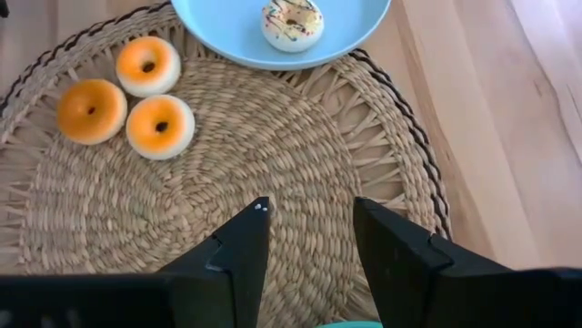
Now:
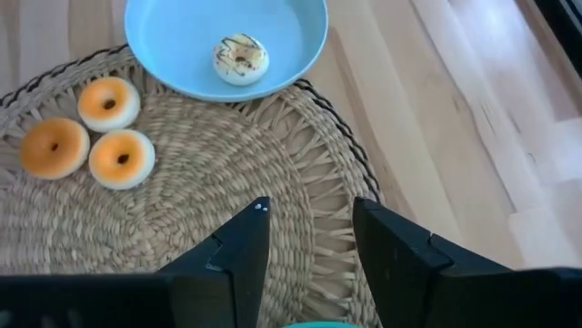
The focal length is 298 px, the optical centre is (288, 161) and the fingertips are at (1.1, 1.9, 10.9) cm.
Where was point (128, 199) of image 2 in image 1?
[165, 171]
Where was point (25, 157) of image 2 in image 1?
[61, 119]
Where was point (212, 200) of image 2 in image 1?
[254, 178]
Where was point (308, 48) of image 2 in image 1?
[369, 14]
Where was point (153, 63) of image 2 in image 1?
[195, 23]
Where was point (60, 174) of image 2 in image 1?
[96, 139]
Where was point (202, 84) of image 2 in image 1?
[248, 48]
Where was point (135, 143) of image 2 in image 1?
[175, 110]
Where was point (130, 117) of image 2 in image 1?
[169, 82]
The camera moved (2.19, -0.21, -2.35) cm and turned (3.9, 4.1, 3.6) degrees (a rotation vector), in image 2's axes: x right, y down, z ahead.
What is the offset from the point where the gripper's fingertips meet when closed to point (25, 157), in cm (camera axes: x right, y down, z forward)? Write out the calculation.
Same point in image 1: (61, 119)
Lens distortion: small
Without the rotation = (61, 119) rotated by (-3.9, -4.1, -3.6) degrees = (25, 153)
Disparity in y = 153 - 157 = -4 px, too small to triangulate
Estimated depth ≈ 22.2 cm
Right of the camera ≈ -19.9 cm
Down from the camera ≈ -0.3 cm
Offset = (right, down, depth) - fingertips = (-19.9, -0.3, 22.2) - (1.1, 1.9, 10.9) = (-21.0, -2.2, 11.3) cm
Between the fingers? no
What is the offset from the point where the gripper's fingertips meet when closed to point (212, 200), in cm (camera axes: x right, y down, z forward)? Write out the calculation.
Same point in image 1: (254, 178)
Lens distortion: small
Without the rotation = (254, 178) rotated by (-3.9, -4.1, -3.6) degrees = (234, 202)
Disparity in x = 234 - 212 = 22 px
Pixels from centre = 234 - 288 = -54 px
Depth = (focal length × move right - pixels from centre × move ahead) / disparity = (298 × 2.19 - (-54) × (-2.35)) / 22 = (652.62 - 126.9) / 22 = 525.72 / 22 = 23.9 cm
Right of the camera = (x - centre x) × depth / focal length = (212 - 288) × 23.9 / 298 = -6.1 cm
Down from the camera = (y - centre y) × depth / focal length = (200 - 161) × 23.9 / 298 = 3.1 cm
Offset = (right, down, depth) - fingertips = (-6.1, 3.1, 23.9) - (1.1, 1.9, 10.9) = (-7.2, 1.2, 13.0) cm
Between the fingers? no
